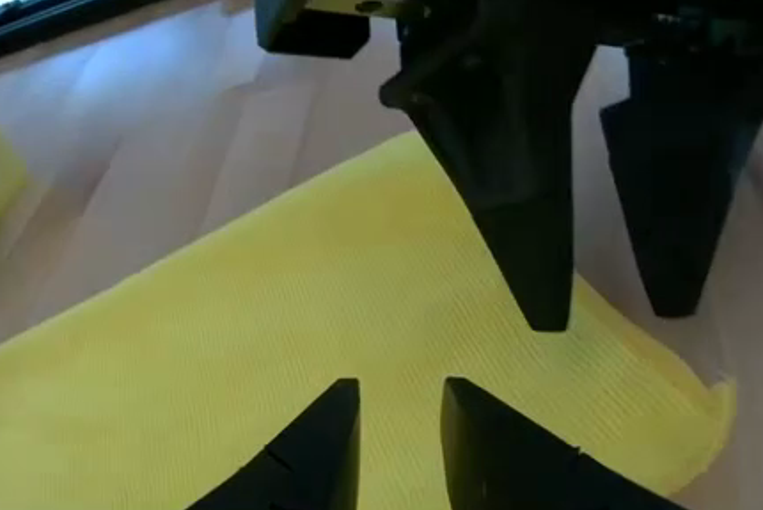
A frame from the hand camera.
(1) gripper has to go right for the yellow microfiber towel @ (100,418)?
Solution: no
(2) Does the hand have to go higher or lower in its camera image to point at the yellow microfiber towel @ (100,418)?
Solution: down
